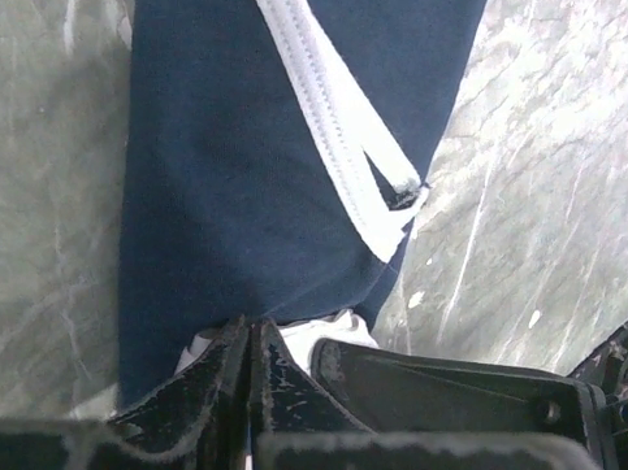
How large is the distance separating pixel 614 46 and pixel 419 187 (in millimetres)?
150

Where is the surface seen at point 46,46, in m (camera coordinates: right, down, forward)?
(-0.051, -0.036, 0.105)

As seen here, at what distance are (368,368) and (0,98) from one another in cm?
12.1

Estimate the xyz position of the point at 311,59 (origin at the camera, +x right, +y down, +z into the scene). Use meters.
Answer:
(-0.001, -0.040, 0.129)

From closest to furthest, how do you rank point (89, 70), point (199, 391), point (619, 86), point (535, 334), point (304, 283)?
1. point (199, 391)
2. point (89, 70)
3. point (304, 283)
4. point (619, 86)
5. point (535, 334)

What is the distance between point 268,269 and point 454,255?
100mm

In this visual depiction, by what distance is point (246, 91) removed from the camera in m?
0.129

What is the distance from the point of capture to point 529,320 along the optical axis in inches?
11.36

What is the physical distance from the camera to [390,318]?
0.686ft

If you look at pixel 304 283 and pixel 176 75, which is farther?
pixel 304 283

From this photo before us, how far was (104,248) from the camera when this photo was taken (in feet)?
0.414

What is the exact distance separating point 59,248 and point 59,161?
0.064 ft

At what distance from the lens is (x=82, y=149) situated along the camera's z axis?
11.6cm

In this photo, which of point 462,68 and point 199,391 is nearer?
point 199,391

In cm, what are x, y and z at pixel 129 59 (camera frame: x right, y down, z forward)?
(-3.9, -3.7, 11.7)

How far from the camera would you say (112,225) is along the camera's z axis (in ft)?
0.412

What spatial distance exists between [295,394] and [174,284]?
58 millimetres

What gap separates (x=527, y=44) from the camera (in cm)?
20.8

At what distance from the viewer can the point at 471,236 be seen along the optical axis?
0.745 ft

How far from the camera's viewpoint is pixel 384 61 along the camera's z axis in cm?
15.6

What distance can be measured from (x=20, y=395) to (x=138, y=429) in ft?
0.224

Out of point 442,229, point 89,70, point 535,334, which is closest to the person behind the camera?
point 89,70

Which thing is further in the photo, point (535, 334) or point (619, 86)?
point (535, 334)
